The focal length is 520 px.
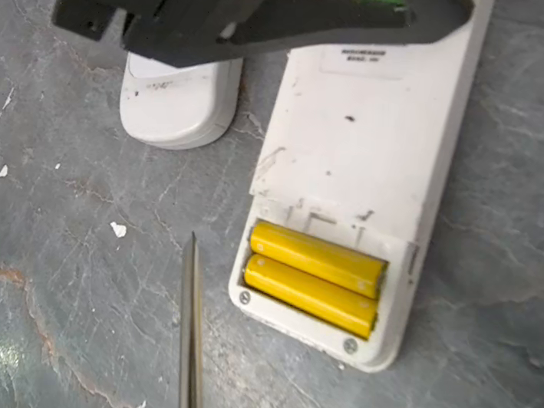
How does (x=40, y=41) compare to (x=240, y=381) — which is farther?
(x=40, y=41)

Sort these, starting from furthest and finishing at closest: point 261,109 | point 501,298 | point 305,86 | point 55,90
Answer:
point 55,90 > point 261,109 > point 305,86 > point 501,298

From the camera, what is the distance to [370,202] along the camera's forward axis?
154 mm

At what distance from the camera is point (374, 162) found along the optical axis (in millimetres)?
155

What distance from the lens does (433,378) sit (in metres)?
0.15

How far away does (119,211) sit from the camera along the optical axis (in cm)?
23.1

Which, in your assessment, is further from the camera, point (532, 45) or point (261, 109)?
point (261, 109)

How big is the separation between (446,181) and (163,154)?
118mm

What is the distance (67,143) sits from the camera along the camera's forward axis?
0.26m

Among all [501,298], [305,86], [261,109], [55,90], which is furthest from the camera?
[55,90]

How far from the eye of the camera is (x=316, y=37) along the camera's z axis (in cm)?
13.9

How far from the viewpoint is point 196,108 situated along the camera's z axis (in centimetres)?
19.4

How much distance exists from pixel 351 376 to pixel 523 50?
10.1cm

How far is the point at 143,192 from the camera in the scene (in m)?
0.23

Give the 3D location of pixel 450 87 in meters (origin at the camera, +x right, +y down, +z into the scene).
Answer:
(0.047, -0.030, 0.148)

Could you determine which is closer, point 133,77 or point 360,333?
point 360,333

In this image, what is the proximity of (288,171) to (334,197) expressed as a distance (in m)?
0.02

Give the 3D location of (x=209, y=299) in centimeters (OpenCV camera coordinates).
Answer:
(-2.5, 3.3, 19.7)

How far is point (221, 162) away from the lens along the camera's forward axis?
205 mm

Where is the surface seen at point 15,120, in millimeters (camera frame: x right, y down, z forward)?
(-160, -49, 297)

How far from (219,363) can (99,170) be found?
110 mm

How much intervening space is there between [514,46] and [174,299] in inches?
5.54

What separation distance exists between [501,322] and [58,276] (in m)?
0.19
